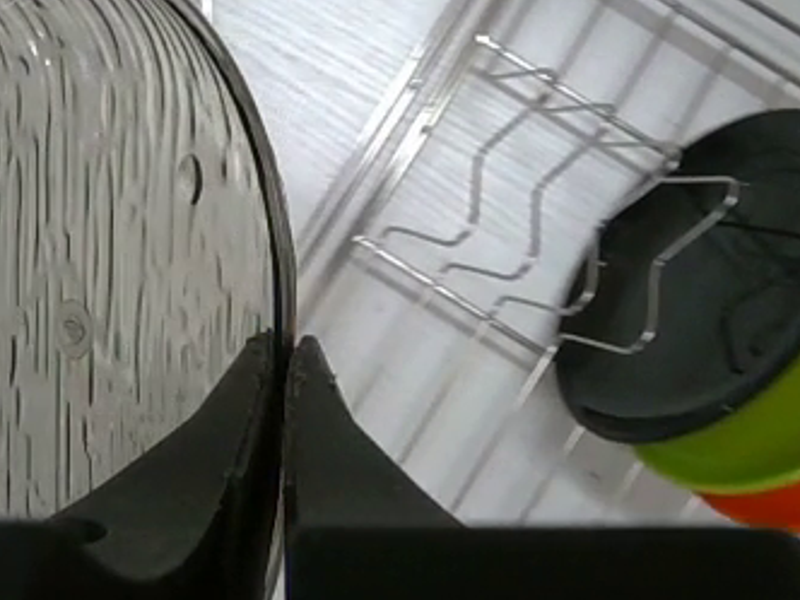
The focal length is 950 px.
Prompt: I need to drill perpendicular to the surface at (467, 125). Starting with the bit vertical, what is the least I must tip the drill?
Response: ~1 deg.

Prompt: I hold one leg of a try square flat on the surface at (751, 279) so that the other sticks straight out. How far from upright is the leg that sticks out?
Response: ~70 deg.

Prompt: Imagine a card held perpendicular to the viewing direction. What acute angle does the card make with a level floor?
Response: ~4 deg.

